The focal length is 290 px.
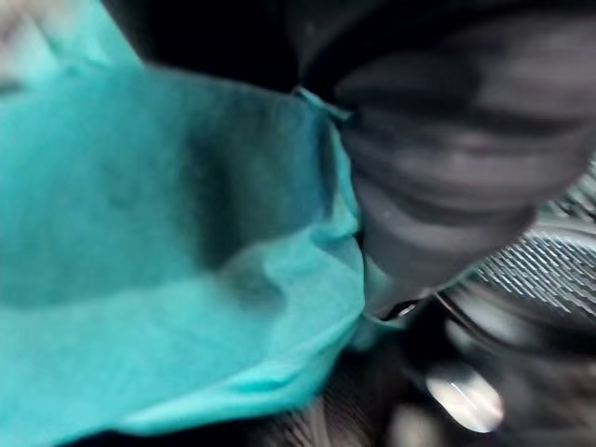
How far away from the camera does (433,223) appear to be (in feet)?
0.237

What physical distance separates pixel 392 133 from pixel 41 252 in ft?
0.310

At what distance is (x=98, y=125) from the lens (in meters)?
0.090

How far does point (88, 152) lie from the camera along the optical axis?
3.45 inches

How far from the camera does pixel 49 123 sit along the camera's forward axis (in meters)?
0.088

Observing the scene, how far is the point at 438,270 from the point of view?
0.075 m

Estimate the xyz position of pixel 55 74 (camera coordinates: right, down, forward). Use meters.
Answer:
(-0.077, -0.051, 0.090)

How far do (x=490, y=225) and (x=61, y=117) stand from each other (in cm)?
12.5

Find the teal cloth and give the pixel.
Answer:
(168, 232)

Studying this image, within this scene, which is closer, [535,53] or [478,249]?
[535,53]

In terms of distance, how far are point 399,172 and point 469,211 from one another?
19 millimetres

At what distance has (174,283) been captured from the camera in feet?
0.273

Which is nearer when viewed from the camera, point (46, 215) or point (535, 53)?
point (535, 53)

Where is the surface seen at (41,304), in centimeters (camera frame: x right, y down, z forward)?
(-6.8, 1.7, 7.5)

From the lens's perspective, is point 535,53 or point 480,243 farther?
point 480,243

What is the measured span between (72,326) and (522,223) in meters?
0.119

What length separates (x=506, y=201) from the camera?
2.50 inches

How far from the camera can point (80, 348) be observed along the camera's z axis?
79 millimetres
